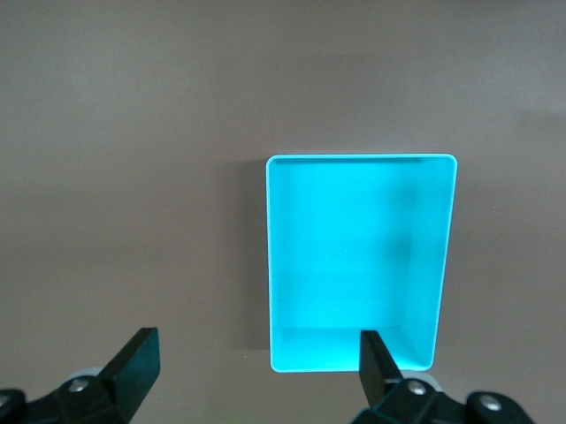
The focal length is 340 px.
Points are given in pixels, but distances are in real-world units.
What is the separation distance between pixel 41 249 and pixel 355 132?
54.4 cm

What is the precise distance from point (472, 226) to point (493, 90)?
20.9 cm

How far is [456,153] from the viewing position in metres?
0.522

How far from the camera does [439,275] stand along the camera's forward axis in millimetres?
474

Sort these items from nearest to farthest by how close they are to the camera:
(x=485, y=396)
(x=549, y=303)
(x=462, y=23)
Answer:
1. (x=485, y=396)
2. (x=462, y=23)
3. (x=549, y=303)

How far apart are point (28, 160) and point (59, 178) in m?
0.053

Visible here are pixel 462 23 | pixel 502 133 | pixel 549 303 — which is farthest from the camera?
pixel 549 303

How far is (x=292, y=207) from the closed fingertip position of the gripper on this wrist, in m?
0.387

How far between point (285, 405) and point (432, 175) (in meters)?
0.487

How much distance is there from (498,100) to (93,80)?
1.965 ft

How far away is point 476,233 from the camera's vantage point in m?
0.553

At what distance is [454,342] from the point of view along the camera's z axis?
1.974 ft

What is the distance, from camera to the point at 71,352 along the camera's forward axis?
609 mm

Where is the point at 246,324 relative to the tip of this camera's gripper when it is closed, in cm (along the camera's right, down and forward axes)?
(-5.7, 13.4, 43.1)

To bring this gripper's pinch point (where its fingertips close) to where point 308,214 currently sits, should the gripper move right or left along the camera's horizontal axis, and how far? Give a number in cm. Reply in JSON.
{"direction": "right", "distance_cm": 4.7}

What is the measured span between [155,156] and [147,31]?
177 millimetres

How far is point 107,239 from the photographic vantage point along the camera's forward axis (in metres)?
0.557

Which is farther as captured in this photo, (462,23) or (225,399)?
(225,399)

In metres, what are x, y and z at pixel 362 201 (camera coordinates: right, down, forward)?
(0.121, -0.018, 0.541)

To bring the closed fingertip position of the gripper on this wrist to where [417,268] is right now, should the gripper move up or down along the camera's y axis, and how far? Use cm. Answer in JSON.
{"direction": "down", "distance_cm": 2.6}

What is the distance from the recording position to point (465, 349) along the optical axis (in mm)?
605

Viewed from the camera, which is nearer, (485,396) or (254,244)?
(485,396)

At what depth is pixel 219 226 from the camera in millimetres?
552

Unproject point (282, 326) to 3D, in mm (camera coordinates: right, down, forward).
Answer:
(-5, 196, 593)

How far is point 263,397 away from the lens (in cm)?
63.2

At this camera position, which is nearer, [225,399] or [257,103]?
[257,103]

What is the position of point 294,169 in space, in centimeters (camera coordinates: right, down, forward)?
(1.4, -6.8, 52.9)
